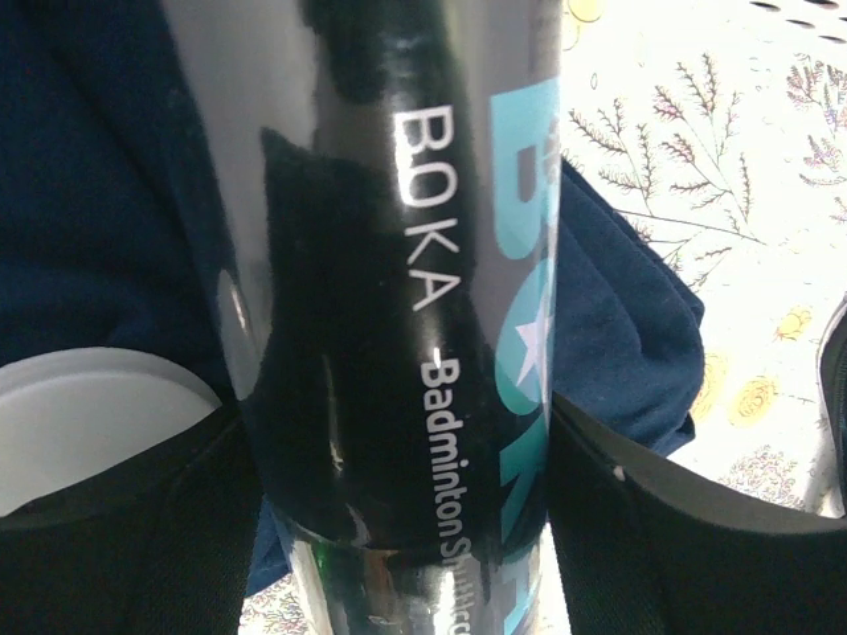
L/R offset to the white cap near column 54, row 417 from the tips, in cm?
left: 6.8 cm
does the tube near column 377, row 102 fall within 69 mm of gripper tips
no
